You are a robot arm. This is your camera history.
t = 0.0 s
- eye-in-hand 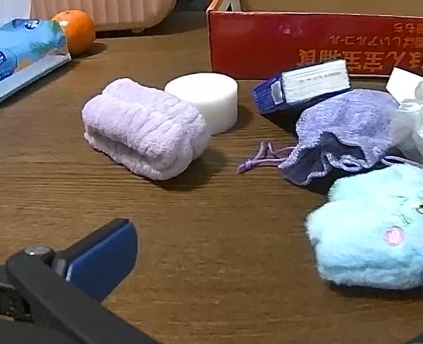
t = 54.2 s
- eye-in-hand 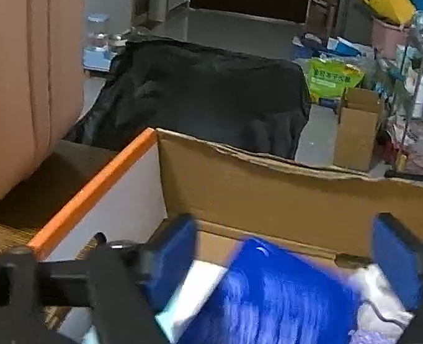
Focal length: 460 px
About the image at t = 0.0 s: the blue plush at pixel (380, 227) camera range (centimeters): 20.7
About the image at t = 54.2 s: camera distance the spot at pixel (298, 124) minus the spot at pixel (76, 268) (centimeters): 87.9
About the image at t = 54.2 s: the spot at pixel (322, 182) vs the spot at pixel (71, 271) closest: spot at pixel (71, 271)
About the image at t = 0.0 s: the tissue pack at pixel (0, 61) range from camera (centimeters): 42.3
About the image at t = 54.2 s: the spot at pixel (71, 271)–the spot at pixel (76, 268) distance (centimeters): 0.2
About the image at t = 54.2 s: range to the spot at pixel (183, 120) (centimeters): 110.6
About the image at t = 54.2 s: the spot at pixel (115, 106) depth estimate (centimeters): 109.5
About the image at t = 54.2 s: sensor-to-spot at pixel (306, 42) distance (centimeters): 295.6
